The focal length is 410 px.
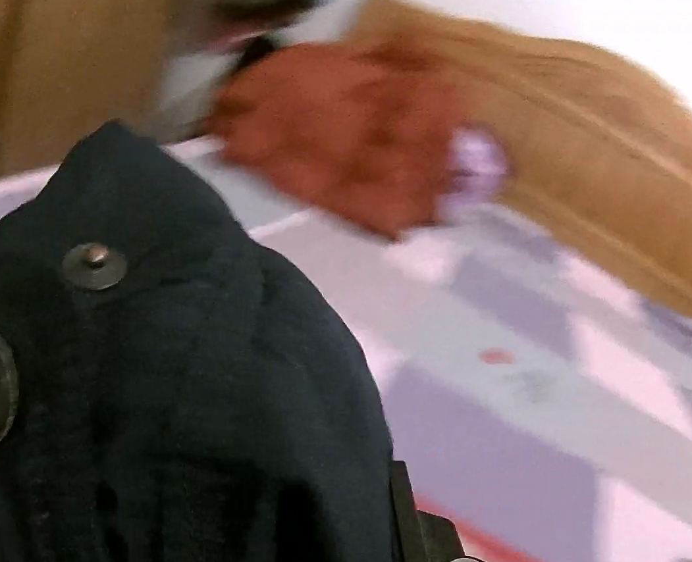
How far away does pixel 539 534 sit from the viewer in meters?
0.297

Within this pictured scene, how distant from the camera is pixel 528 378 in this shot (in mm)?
495

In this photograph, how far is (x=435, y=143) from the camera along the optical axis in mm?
742

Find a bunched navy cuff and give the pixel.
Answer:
(133, 374)

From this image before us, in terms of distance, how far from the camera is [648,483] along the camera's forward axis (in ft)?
1.312

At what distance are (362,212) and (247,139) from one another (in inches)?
10.20

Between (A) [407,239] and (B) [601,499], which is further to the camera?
(A) [407,239]

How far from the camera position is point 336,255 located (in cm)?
56.5

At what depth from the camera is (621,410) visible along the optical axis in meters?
0.512

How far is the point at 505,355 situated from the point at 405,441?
0.240 metres

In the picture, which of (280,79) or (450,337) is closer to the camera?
(450,337)

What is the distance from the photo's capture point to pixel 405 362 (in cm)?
43.3

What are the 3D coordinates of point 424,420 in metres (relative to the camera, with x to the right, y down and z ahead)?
(0.073, 0.128, 0.370)

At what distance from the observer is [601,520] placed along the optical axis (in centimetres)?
33.0

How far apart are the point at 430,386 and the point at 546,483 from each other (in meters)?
0.161

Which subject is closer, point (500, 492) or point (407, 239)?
point (500, 492)

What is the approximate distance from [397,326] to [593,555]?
0.333 m

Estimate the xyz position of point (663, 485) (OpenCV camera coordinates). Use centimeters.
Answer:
(43.5, 25.9, 40.1)
